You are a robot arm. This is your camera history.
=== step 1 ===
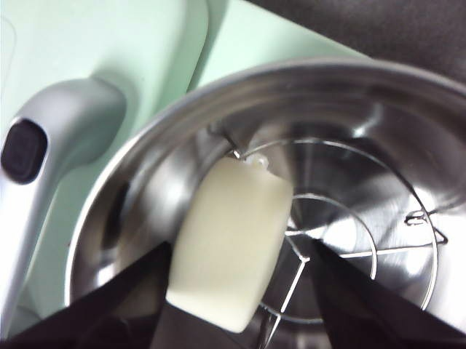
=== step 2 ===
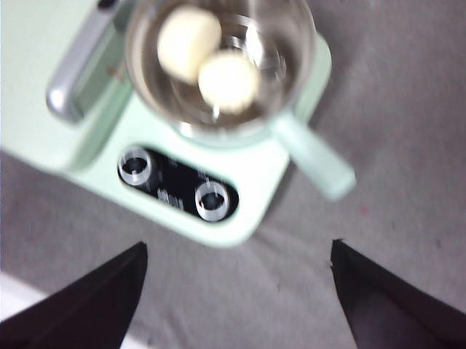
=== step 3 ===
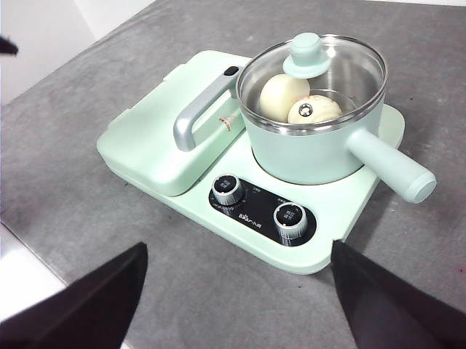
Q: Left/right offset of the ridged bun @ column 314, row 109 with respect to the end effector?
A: 0.081 m to the right.
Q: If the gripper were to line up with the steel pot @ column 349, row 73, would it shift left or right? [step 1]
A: Right.
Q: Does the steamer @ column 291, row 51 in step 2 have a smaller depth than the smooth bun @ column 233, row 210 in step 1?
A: No.
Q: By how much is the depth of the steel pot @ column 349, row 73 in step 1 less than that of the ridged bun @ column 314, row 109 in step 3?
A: 0.266 m.
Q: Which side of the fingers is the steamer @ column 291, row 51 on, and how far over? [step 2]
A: 0.045 m to the right.
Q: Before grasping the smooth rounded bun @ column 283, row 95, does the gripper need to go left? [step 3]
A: No.
